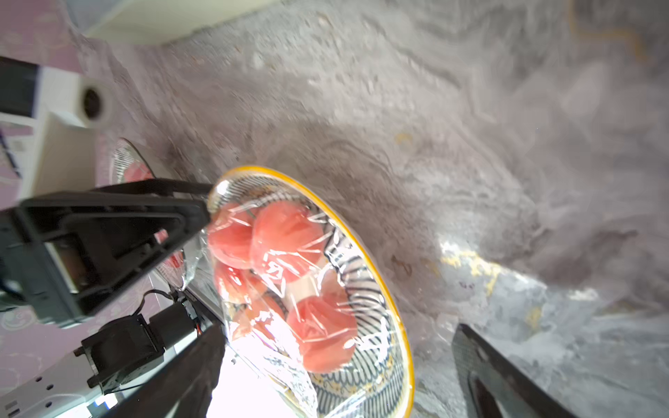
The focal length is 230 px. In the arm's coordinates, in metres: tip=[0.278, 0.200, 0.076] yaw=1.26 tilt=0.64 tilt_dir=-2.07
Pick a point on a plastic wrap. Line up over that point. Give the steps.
Plastic wrap: pixel (314, 324)
Where the gripper would land: (375, 290)
Gap right in the image ~ -0.031 m
Gap up in the image ~ -0.029 m
Image right, in the arm's axes = (cos(yaw), sin(yaw)) = (cos(1.26), sin(1.26)) = (0.306, 0.952)
Image up, in the arm's axes = (-sin(yaw), cos(yaw)) = (-0.952, 0.306)
Move = gap right * image right + gap up * image up = -0.031 * (0.306, 0.952) + (-0.029) * (-0.952, 0.306) = (0.018, -0.038) m
Target = tip + move = (0.278, 0.200) + (0.018, -0.038) = (0.296, 0.162) m
Length of the move = sqrt(0.018**2 + (-0.038)**2) = 0.042 m
Lined up before the move (within 0.02 m)? 0.042 >= 0.02, so no
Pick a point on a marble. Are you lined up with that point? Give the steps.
Marble: pixel (472, 122)
Where the gripper would land: (375, 290)
Gap right in the image ~ 0.026 m
Gap up in the image ~ 0.077 m
Image right, in the arm's axes = (cos(yaw), sin(yaw)) = (cos(1.26), sin(1.26)) = (0.306, 0.952)
Image up, in the arm's axes = (-sin(yaw), cos(yaw)) = (-0.952, 0.306)
Move = gap right * image right + gap up * image up = 0.026 * (0.306, 0.952) + 0.077 * (-0.952, 0.306) = (-0.065, 0.048) m
Target = tip + move = (0.278, 0.200) + (-0.065, 0.048) = (0.213, 0.248) m
Length of the move = sqrt((-0.065)**2 + 0.048**2) = 0.081 m
Lined up (within 0.02 m)? 0.081 >= 0.02, so no
